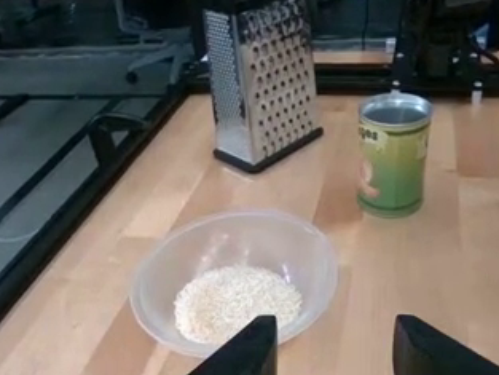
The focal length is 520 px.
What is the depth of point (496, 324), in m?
0.391
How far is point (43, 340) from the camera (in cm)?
41.9
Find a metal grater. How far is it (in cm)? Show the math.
Location: (262, 80)
Edge pixels: (256, 7), (270, 163)
Apparent size = √((270 − 256)² + (163 − 7)²) = 157 px
Physical size ≈ 16.7 cm
Distance from the camera = focal length × physical size / apparent size = 520 × 16.7 / 157 = 55.3 cm
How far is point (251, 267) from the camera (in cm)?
44.8
